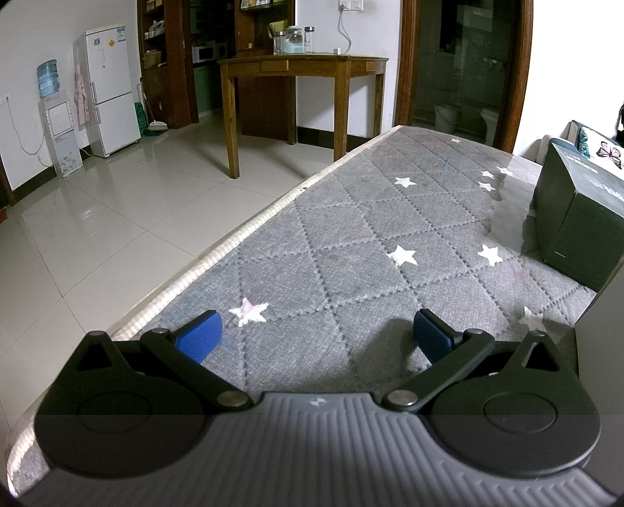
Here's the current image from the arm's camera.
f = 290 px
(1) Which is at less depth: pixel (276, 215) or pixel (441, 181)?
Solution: pixel (276, 215)
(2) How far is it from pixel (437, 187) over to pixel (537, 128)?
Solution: 1.872 m
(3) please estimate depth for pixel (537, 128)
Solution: 1.422 m
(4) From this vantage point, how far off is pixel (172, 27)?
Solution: 2.332 m
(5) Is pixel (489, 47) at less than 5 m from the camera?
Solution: yep
